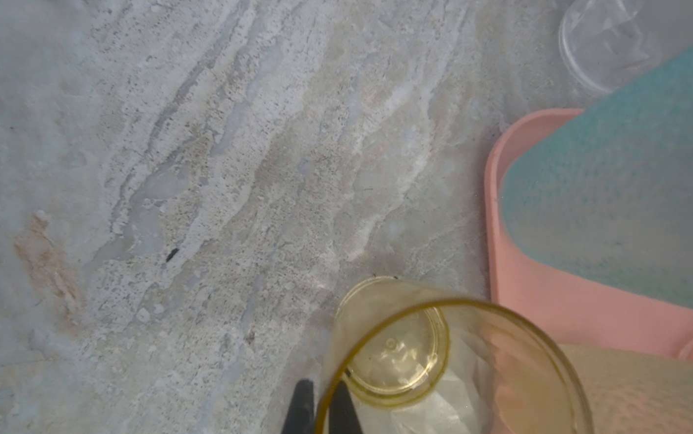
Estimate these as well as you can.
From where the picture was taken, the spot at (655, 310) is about 7.2 in away.
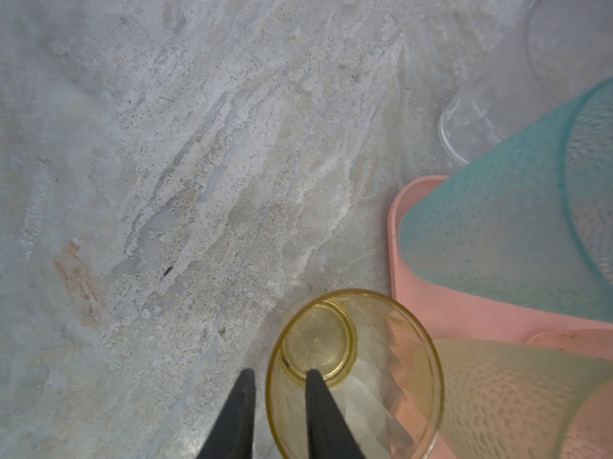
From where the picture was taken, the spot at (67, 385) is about 5.8 in away.
